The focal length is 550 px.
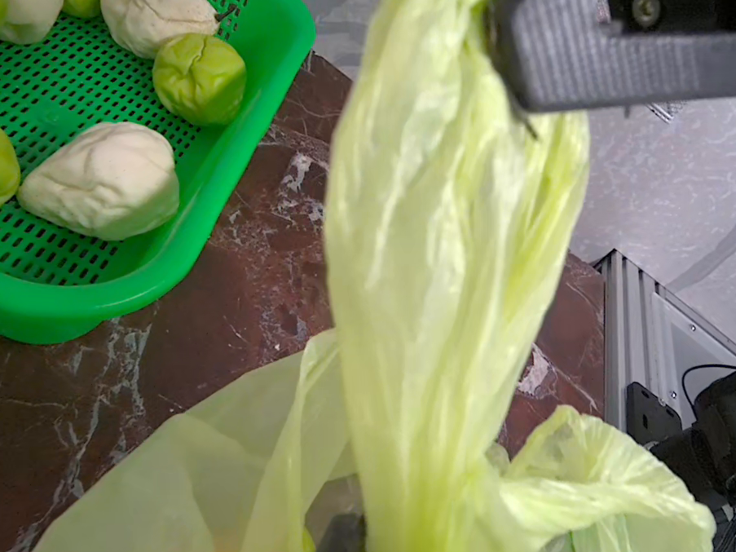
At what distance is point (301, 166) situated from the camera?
1.702ft

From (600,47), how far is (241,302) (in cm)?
36.2

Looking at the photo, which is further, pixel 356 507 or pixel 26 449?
pixel 26 449

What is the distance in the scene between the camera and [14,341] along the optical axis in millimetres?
328

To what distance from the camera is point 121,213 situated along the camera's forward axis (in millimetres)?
343

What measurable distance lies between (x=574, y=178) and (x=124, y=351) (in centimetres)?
32.7

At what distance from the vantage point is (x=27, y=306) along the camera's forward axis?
0.802 feet

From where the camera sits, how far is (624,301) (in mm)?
669

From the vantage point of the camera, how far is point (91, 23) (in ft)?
1.566

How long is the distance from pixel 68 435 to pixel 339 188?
0.969ft

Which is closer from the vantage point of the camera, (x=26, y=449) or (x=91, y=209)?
(x=26, y=449)

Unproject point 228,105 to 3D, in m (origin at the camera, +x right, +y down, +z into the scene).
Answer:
(-0.110, -0.130, 0.447)

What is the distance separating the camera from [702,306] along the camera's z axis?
0.742 metres

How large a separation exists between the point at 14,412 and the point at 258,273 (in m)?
0.171

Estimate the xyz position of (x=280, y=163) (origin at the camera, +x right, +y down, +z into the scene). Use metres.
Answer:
(-0.078, -0.098, 0.509)

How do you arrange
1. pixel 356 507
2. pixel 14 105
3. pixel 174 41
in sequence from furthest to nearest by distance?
pixel 174 41, pixel 14 105, pixel 356 507

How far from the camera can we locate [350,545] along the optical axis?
86mm
